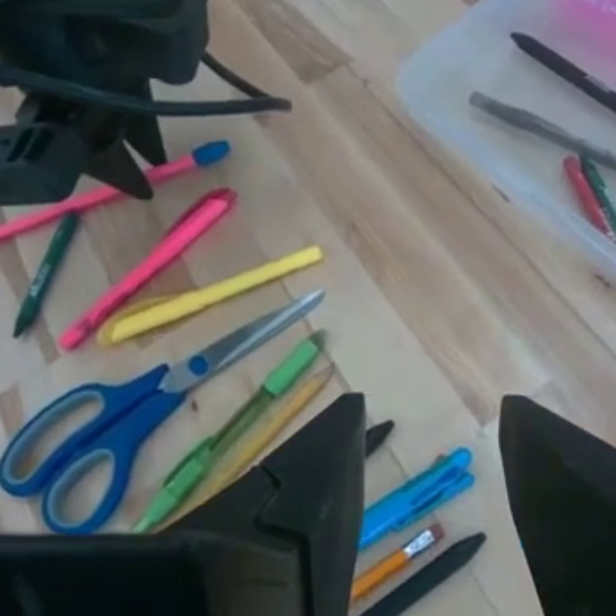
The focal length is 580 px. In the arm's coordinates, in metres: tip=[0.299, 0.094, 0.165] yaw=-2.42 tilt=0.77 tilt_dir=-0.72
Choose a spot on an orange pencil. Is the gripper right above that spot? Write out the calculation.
Orange pencil: at (426, 538)
Where the gripper would land: (451, 508)
Error right in the picture: about -0.012 m
Error up in the picture: about -0.014 m
Picture right, in the arm's axes = (cos(yaw), sin(yaw)) = (cos(-2.42), sin(-2.42)) = (-0.751, -0.661)
Picture up, in the arm's axes = (-sin(yaw), cos(yaw)) = (0.661, -0.751)
Move = error right * picture right + error up * picture up = -0.012 * (-0.751, -0.661) + (-0.014) * (0.661, -0.751) = (0.000, 0.018) m
Goal = tip + move = (0.299, 0.094) + (0.000, 0.018) = (0.299, 0.112) m
Distance to move = sqrt(0.000^2 + 0.018^2) = 0.018 m
Lined up (within 0.02 m)? 0.018 < 0.02, so yes
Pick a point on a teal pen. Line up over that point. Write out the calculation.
Teal pen: at (63, 235)
Where the gripper would land: (451, 508)
Error right in the picture: about -0.241 m
Error up in the picture: about 0.171 m
Picture right, in the arm's axes = (cos(yaw), sin(yaw)) = (cos(-2.42), sin(-2.42)) = (-0.751, -0.661)
Picture up, in the arm's axes = (-sin(yaw), cos(yaw)) = (0.661, -0.751)
Move = error right * picture right + error up * picture up = -0.241 * (-0.751, -0.661) + 0.171 * (0.661, -0.751) = (0.294, 0.031) m
Goal = tip + move = (0.299, 0.094) + (0.294, 0.031) = (0.593, 0.125) m
Distance to move = sqrt(0.294^2 + 0.031^2) = 0.296 m
Already lined up (within 0.02 m)? 0.296 >= 0.02, so no
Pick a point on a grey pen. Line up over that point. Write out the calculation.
Grey pen: at (513, 116)
Where the gripper would land: (451, 508)
Error right in the picture: about 0.050 m
Error up in the picture: about 0.232 m
Picture right, in the arm's axes = (cos(yaw), sin(yaw)) = (cos(-2.42), sin(-2.42)) = (-0.751, -0.661)
Picture up, in the arm's axes = (-sin(yaw), cos(yaw)) = (0.661, -0.751)
Move = error right * picture right + error up * picture up = 0.050 * (-0.751, -0.661) + 0.232 * (0.661, -0.751) = (0.116, -0.207) m
Goal = tip + move = (0.299, 0.094) + (0.116, -0.207) = (0.415, -0.113) m
Distance to move = sqrt(0.116^2 + (-0.207)^2) = 0.237 m
Already lined up (within 0.02 m)? 0.237 >= 0.02, so no
